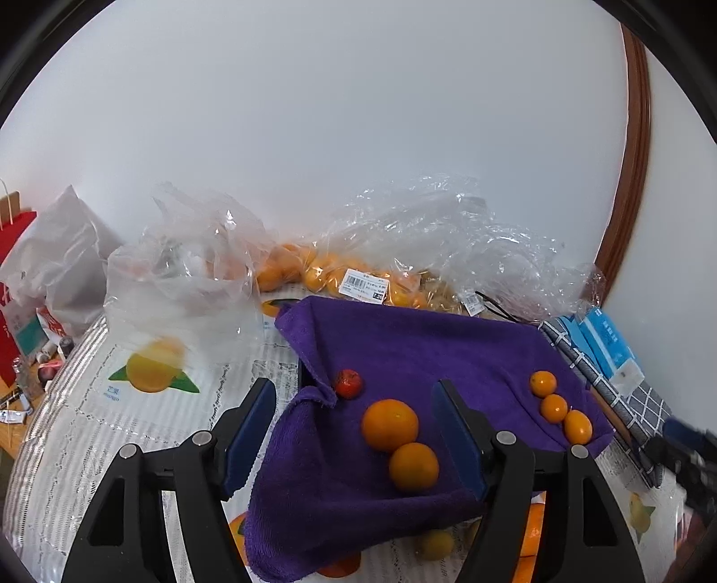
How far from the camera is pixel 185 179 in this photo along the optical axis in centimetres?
33.0

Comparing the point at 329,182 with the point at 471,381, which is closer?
the point at 471,381

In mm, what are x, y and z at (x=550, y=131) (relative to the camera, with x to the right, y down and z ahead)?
(380, -347, 341)

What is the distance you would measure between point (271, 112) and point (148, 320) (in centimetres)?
31.6

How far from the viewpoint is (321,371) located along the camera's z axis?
0.205m

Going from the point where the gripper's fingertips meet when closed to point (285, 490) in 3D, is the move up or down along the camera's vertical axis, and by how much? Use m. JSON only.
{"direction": "down", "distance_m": 0.058}

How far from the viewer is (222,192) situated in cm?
35.4

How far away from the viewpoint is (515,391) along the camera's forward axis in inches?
10.17

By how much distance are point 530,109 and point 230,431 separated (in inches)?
23.33

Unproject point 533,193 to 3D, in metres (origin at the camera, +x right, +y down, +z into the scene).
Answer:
(0.348, -0.226, 0.412)

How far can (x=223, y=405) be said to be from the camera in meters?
0.186

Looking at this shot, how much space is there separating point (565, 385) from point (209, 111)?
61.3cm

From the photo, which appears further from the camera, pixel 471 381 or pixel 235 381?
pixel 471 381

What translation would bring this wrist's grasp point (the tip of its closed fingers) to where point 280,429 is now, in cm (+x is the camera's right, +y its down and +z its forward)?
(-4.3, 3.5, 1.7)

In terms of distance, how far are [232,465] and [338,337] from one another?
0.687ft

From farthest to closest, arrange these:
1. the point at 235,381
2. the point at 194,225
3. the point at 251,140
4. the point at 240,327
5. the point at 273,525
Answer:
the point at 251,140, the point at 240,327, the point at 235,381, the point at 194,225, the point at 273,525

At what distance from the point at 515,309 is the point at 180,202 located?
1.484 feet

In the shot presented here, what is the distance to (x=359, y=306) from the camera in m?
0.285

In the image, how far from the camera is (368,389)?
0.233 m

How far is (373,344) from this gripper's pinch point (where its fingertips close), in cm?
15.2

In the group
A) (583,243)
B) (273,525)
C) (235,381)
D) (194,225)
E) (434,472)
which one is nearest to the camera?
(273,525)

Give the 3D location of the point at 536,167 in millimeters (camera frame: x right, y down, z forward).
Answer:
(346, -271, 383)

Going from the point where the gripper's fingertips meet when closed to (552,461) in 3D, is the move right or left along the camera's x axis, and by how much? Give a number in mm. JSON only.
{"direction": "right", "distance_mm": 60}

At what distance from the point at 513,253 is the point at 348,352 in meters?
0.366

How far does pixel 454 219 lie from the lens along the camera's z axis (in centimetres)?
40.7

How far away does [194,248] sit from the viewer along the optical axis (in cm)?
19.9

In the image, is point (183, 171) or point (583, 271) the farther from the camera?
point (583, 271)
